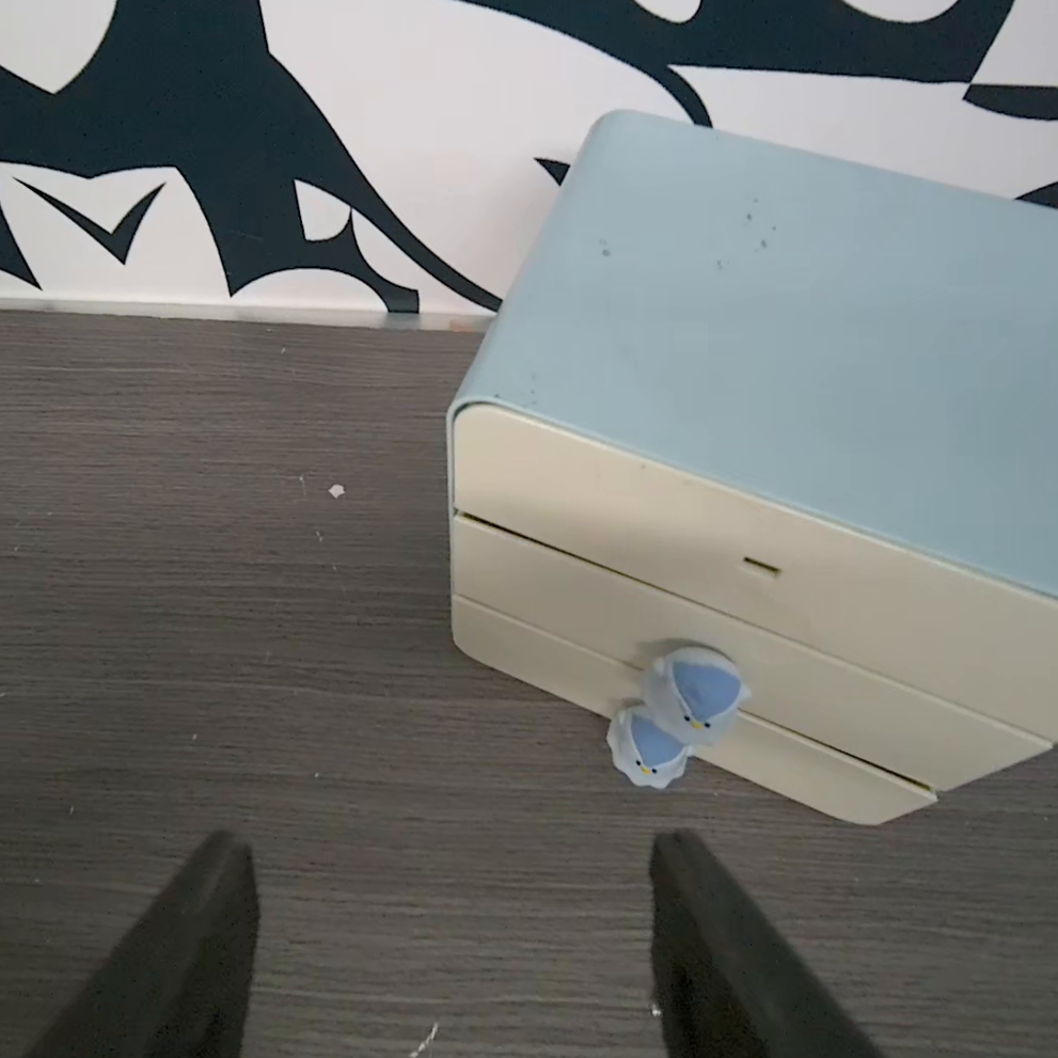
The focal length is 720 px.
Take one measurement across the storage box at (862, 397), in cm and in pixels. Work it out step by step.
Actual size ≈ 20.3 cm
Opposite edges: (772, 788), (914, 178)
Size in the image = √((914 − 772)² + (788 − 178)²) = 626 px
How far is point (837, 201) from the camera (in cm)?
22.3
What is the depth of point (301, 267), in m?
0.428
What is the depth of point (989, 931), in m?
0.258
